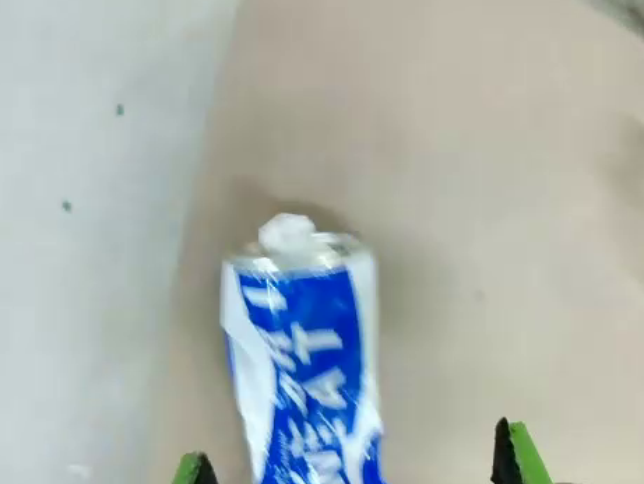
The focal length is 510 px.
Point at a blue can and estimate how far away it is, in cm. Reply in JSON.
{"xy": [303, 395], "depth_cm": 17.5}
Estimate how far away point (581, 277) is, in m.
0.221
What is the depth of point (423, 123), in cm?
19.5
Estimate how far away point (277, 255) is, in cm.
15.6
